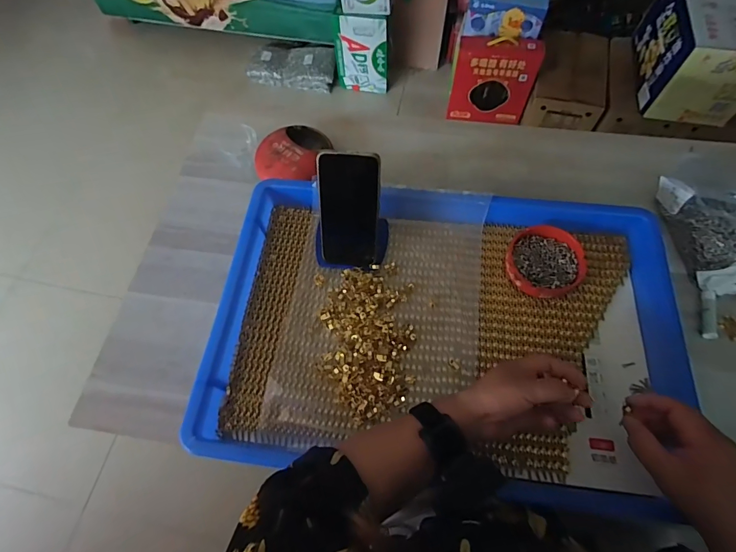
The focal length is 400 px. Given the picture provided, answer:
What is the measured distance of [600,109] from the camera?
145.4 cm

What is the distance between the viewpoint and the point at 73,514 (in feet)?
3.745

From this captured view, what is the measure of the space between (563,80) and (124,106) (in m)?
1.909

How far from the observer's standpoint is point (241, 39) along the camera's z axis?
1862 mm

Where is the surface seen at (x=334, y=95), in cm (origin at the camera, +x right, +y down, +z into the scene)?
(-15.6, -83.0, 183.5)

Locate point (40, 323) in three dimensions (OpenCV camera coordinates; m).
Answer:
(-1.119, 0.163, 1.355)

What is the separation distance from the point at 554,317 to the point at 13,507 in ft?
5.115

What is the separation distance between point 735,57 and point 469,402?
1.468 metres

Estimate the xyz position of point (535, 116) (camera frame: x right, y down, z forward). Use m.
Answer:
(0.650, -0.620, 1.548)

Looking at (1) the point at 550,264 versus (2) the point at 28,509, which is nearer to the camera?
(1) the point at 550,264

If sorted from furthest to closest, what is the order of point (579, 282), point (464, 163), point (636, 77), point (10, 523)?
point (636, 77)
point (10, 523)
point (464, 163)
point (579, 282)

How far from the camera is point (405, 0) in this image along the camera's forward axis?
1.617m

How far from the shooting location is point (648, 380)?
489 mm

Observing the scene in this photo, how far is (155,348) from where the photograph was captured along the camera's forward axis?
55.4cm

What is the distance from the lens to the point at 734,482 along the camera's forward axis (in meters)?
0.356

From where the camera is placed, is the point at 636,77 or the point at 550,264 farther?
the point at 636,77

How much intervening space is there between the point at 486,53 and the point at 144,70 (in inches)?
59.22

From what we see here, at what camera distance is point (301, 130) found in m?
0.668

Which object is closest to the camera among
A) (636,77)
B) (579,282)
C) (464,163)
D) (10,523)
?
(579,282)

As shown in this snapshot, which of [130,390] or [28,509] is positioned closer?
[130,390]

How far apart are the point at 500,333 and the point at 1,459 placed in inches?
60.65

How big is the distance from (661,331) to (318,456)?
17.11 inches

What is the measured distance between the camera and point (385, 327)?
51.5 centimetres
